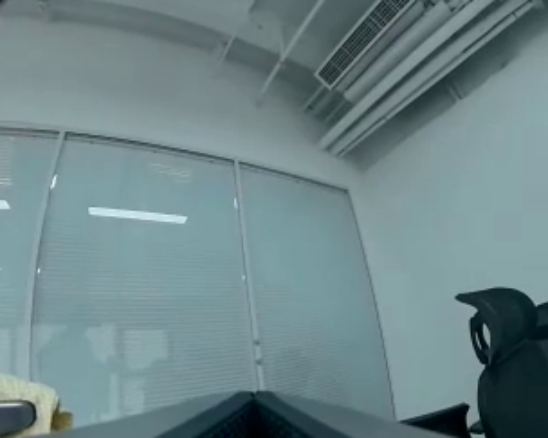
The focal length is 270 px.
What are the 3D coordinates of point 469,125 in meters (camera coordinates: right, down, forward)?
(1.464, -0.752, 1.818)

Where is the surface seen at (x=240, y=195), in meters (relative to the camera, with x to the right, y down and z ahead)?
(-0.219, -0.158, 1.805)

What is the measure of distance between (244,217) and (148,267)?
0.683 m

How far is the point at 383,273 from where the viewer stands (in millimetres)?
2195

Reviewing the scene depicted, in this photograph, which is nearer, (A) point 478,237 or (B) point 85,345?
(B) point 85,345

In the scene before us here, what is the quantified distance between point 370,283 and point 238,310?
1166 mm

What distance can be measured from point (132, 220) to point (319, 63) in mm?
2143

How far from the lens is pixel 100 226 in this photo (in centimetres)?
125.3

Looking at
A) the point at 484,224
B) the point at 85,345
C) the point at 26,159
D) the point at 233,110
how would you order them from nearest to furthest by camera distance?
the point at 85,345
the point at 26,159
the point at 484,224
the point at 233,110

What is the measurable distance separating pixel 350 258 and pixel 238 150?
46.35 inches

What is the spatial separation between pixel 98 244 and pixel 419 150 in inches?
95.47

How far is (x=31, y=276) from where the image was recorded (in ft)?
3.159

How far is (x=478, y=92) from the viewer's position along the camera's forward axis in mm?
1773

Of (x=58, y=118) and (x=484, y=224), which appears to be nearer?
(x=58, y=118)

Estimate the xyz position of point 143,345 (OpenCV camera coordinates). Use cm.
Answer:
(-61.1, 57.2, 109.3)

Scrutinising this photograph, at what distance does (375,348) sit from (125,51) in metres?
3.030

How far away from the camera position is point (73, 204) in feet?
4.026

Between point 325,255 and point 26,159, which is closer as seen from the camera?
point 26,159

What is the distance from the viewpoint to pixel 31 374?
778 millimetres

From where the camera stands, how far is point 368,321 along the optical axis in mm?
1875

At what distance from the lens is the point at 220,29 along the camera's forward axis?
2.000 metres

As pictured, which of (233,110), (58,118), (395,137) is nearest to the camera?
(58,118)

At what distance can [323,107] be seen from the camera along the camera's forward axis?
268.0 cm
